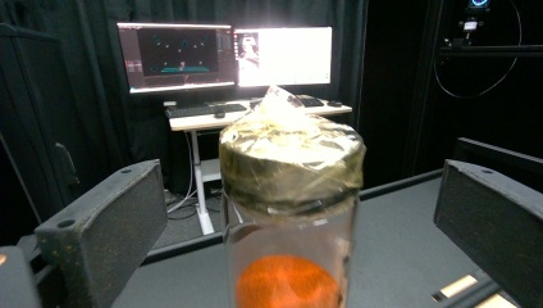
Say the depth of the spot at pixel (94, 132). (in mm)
1742 millimetres
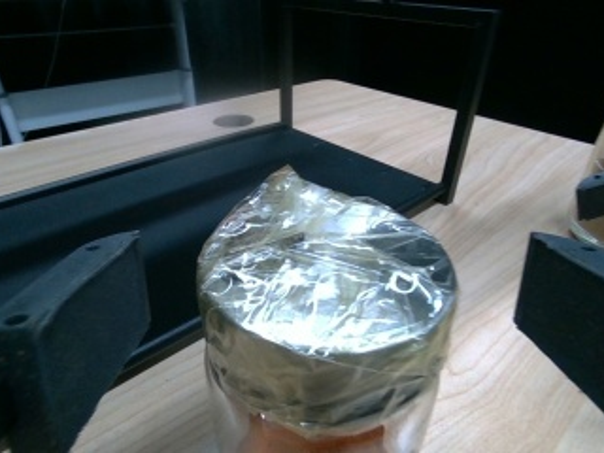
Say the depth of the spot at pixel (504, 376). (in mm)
218 millimetres
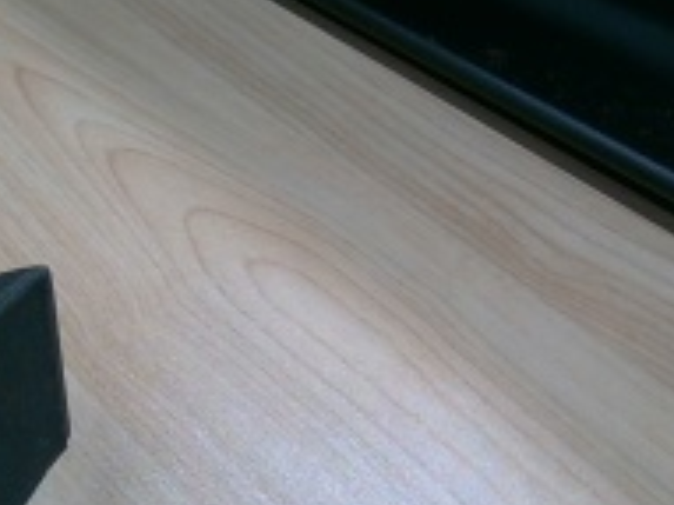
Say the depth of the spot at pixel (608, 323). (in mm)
243 millimetres
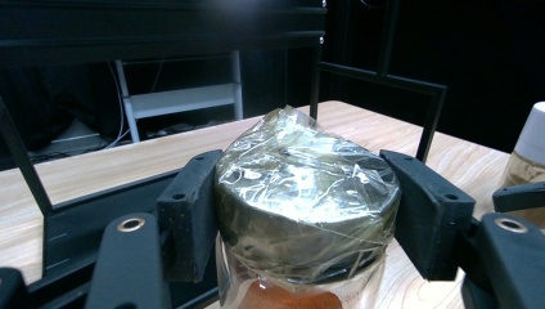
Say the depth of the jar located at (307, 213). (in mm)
65 millimetres
